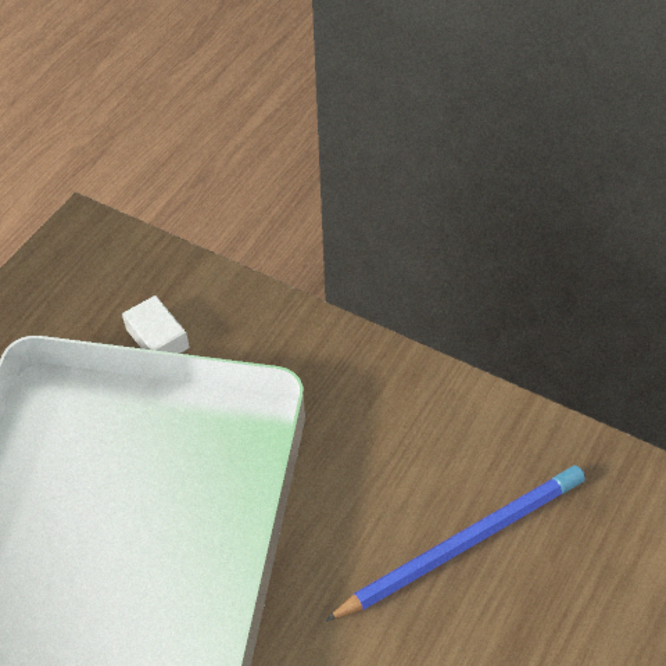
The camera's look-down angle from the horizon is 52°.
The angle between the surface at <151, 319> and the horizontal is 0°.
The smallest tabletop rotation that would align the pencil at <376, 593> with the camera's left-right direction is 32°.
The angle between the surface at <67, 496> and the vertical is 90°.
